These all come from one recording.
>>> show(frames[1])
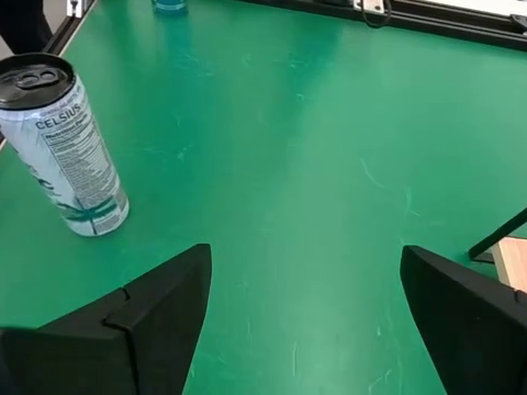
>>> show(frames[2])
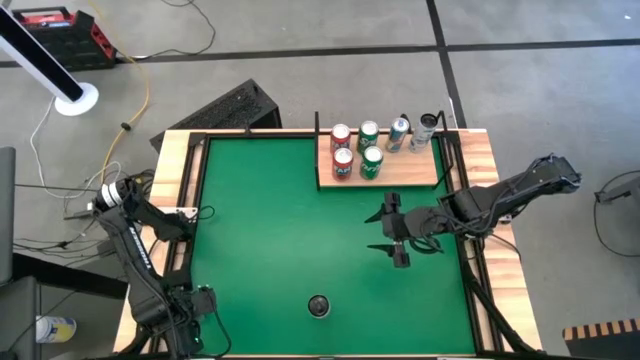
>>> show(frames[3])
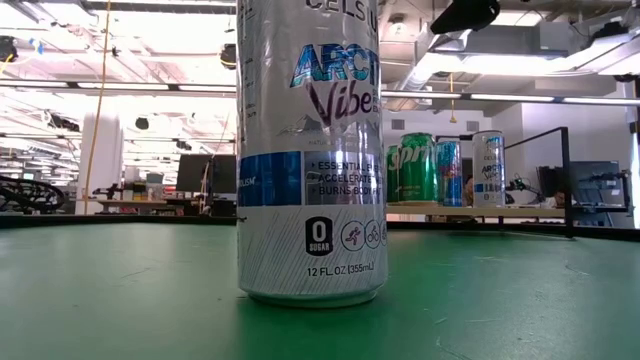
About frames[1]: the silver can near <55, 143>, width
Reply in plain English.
Around 5.5 cm, I'd say.
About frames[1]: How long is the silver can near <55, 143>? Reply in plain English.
I'd guess 15.6 cm.
